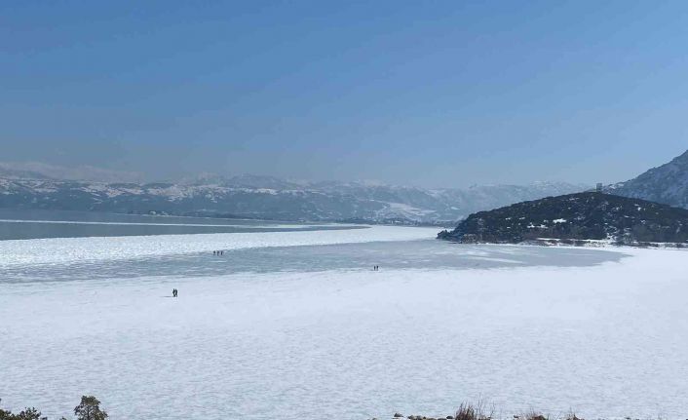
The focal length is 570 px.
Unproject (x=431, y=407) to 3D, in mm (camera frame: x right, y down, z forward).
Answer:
(2450, 5556, 16016)

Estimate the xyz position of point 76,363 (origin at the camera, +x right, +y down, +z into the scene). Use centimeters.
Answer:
(-940, 541, 2003)

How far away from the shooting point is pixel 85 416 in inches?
515

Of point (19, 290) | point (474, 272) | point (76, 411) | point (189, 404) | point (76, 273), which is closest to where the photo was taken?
point (76, 411)

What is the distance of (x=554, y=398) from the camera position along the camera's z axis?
1705 centimetres

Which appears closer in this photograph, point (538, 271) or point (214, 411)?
point (214, 411)

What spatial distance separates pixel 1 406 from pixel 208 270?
39426mm

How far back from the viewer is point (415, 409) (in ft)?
51.9

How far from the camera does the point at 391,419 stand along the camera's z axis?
1474 centimetres

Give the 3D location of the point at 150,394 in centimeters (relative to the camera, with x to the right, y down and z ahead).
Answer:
(-570, 543, 1680)

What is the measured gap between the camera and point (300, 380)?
1859 cm

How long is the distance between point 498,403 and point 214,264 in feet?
157

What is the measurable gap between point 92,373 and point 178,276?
30626 millimetres

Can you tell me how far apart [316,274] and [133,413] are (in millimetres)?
37111

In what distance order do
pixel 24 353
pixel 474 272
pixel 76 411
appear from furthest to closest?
pixel 474 272, pixel 24 353, pixel 76 411

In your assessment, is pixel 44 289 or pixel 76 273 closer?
pixel 44 289

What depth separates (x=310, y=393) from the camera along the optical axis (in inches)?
679

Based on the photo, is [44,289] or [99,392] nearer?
[99,392]

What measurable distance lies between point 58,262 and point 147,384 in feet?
152

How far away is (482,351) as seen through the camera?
2311 cm

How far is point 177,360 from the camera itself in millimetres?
20922

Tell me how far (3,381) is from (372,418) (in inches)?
461

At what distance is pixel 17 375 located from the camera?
725 inches
